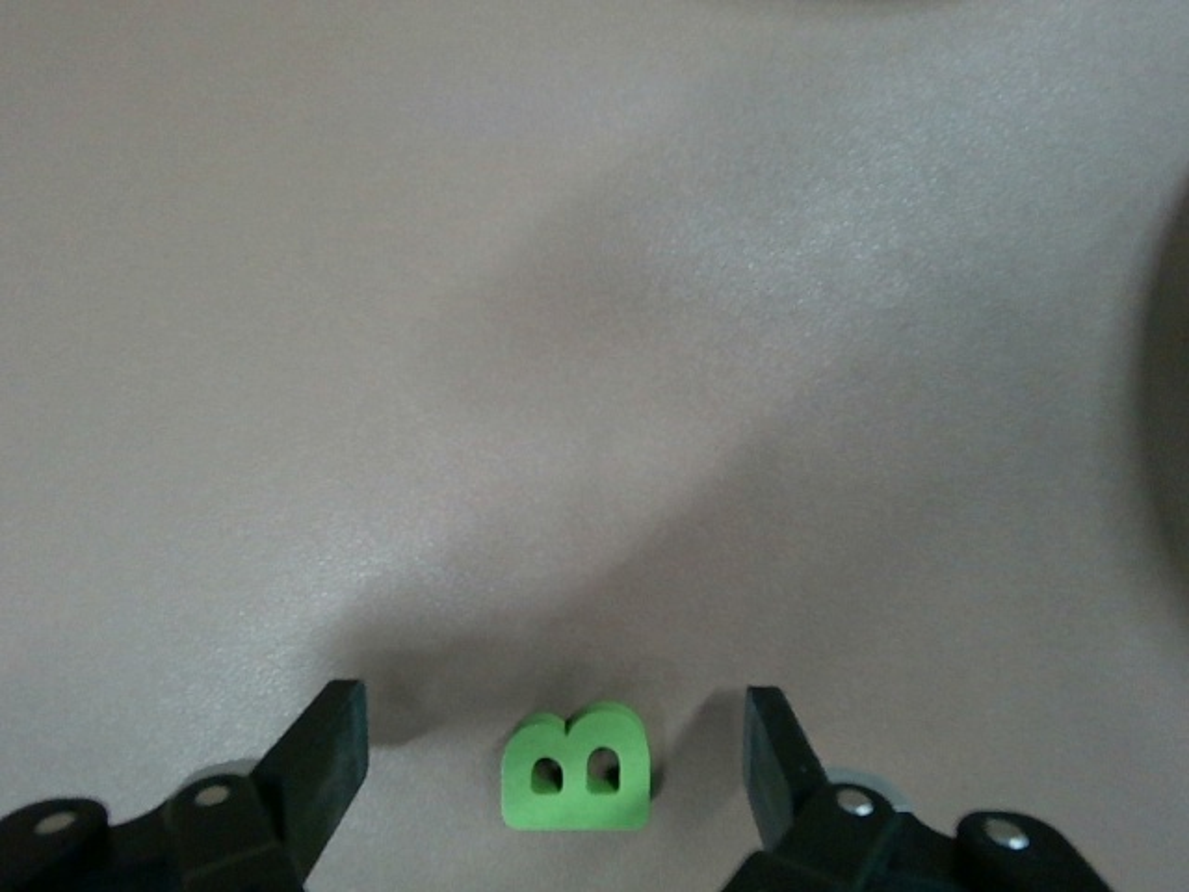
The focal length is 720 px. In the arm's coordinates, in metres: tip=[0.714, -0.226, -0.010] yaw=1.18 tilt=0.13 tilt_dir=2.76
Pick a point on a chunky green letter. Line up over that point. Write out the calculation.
Chunky green letter: at (554, 790)
Spot straight below the gripper: (555, 726)
Error right in the image ≈ 0.001 m
Error up in the image ≈ -0.009 m
Image right, in the arm's axes = (cos(yaw), sin(yaw)) = (cos(1.18), sin(1.18)) = (0.381, 0.925)
Image up, in the arm's axes = (-sin(yaw), cos(yaw)) = (-0.925, 0.381)
Move = error right × image right + error up × image up = 0.001 × (0.381, 0.925) + (-0.009) × (-0.925, 0.381) = (0.009, -0.003) m
New position = tip + move = (0.714, -0.226) + (0.009, -0.003) = (0.723, -0.229) m
Distance to move = √(0.009² + (-0.003)²) = 0.009 m
Lined up before moving (within 0.02 m)? 0.009 < 0.02, so yes
